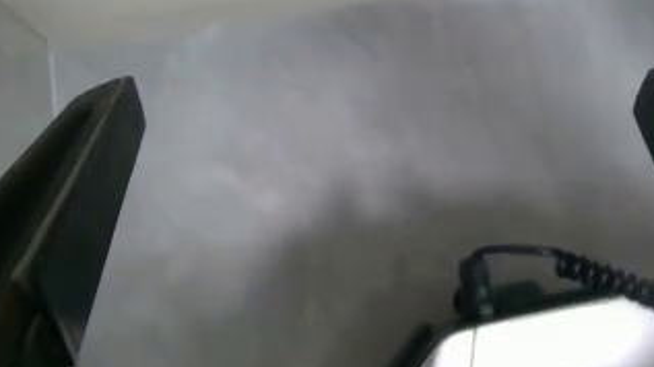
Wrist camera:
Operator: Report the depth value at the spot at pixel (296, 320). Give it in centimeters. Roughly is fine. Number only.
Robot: 75
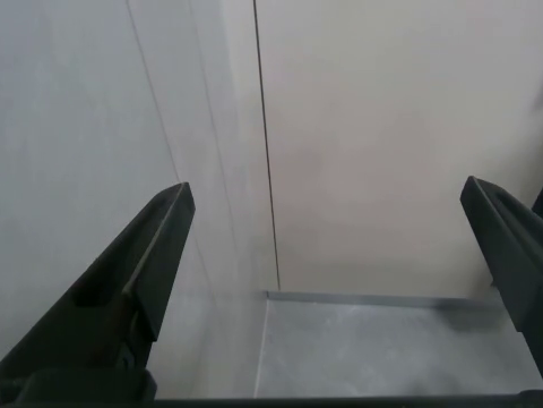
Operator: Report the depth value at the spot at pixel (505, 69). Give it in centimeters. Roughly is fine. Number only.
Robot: 40
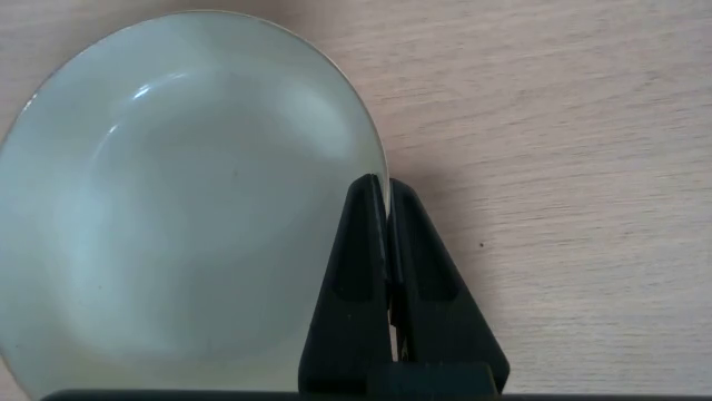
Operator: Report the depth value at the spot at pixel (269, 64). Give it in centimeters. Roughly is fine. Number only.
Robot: 15
